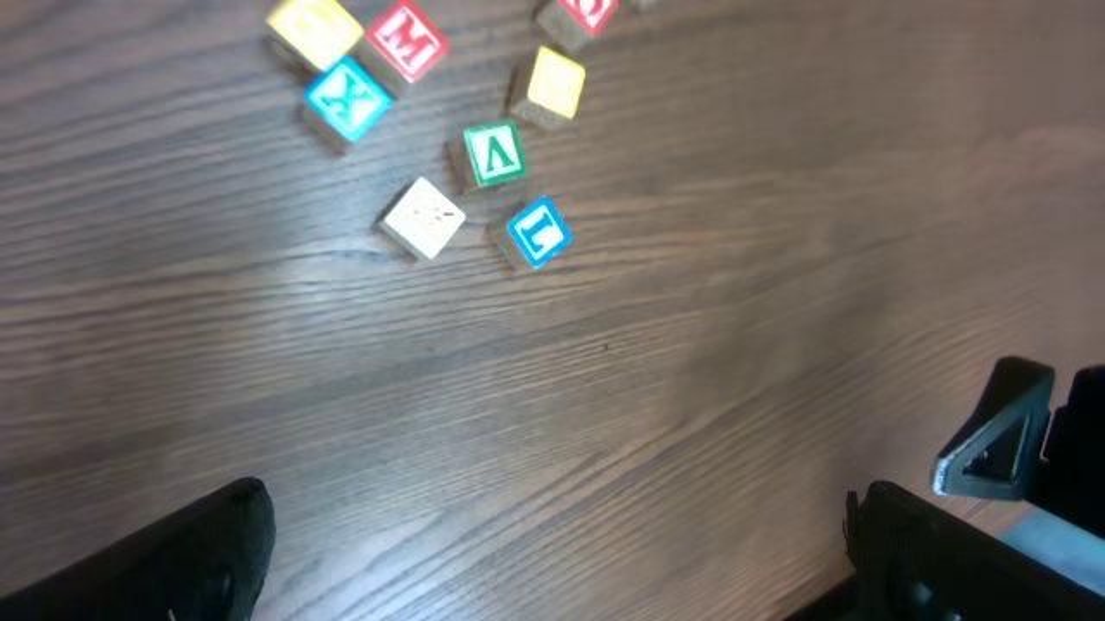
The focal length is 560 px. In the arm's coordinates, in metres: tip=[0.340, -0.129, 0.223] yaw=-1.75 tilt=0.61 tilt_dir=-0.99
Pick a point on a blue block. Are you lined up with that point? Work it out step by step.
Blue block: pixel (347, 97)
Where the gripper would land, going straight down: (358, 352)
Gap right in the picture: about -0.007 m
Gap up in the picture: about 0.125 m
Picture right, in the arm's axes = (cos(yaw), sin(yaw)) = (cos(-1.75), sin(-1.75)) = (-0.178, -0.984)
Picture up, in the arm's axes = (-sin(yaw), cos(yaw)) = (0.984, -0.178)
Move = gap right * picture right + gap up * picture up = -0.007 * (-0.178, -0.984) + 0.125 * (0.984, -0.178) = (0.124, -0.015) m
Target = tip + move = (0.340, -0.129) + (0.124, -0.015) = (0.464, -0.144) m
Distance to move = sqrt(0.124^2 + (-0.015)^2) = 0.125 m
Lined up (within 0.02 m)? 0.125 >= 0.02, so no
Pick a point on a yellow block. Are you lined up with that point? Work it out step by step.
Yellow block: pixel (558, 78)
Where the gripper would land, going straight down: (358, 352)
Gap right in the picture: about 0.103 m
Gap up in the picture: about 0.152 m
Picture right, in the arm's axes = (cos(yaw), sin(yaw)) = (cos(-1.75), sin(-1.75)) = (-0.178, -0.984)
Picture up, in the arm's axes = (-sin(yaw), cos(yaw)) = (0.984, -0.178)
Move = gap right * picture right + gap up * picture up = 0.103 * (-0.178, -0.984) + 0.152 * (0.984, -0.178) = (0.131, -0.128) m
Target = tip + move = (0.340, -0.129) + (0.131, -0.128) = (0.471, -0.257) m
Distance to move = sqrt(0.131^2 + (-0.128)^2) = 0.183 m
Lined up (within 0.02 m)? 0.183 >= 0.02, so no
